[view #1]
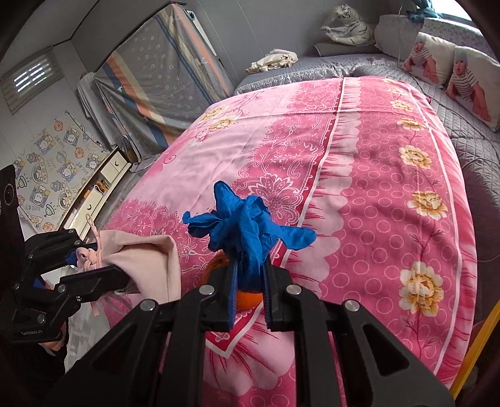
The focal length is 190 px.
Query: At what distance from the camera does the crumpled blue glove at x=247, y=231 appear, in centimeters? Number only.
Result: 11.0
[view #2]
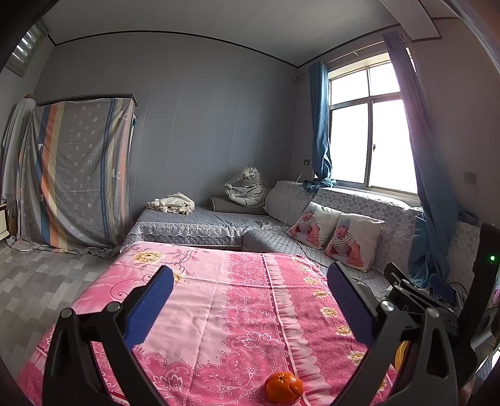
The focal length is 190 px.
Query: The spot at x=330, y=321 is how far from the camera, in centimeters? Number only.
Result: 38.3
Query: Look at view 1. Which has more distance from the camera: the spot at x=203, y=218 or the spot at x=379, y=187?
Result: spot at x=379, y=187
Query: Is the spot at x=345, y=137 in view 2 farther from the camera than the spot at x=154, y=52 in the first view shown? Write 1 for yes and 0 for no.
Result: 1
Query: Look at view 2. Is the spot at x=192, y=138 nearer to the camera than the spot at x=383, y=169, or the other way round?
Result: spot at x=383, y=169
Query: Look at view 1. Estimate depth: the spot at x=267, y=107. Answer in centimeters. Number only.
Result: 45.1
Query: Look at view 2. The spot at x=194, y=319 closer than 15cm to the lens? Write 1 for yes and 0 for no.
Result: 0
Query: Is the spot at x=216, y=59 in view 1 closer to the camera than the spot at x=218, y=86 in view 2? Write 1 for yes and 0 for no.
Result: 1
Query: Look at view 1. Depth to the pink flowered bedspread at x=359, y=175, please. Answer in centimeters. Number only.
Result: 20.4
